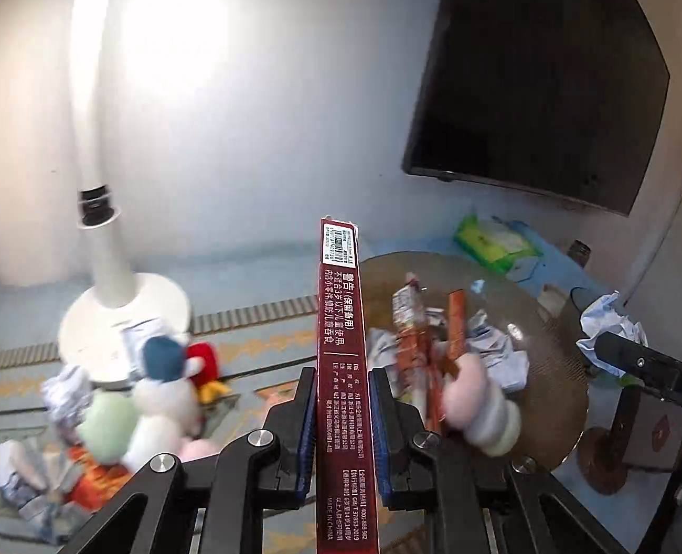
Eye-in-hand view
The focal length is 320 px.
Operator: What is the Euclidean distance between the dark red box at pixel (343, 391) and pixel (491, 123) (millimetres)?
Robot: 361 millimeters
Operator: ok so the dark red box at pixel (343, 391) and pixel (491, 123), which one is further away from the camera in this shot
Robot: Pixel (491, 123)
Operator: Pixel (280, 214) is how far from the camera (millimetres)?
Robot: 415 millimeters
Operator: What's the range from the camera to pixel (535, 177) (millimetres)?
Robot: 415 millimeters
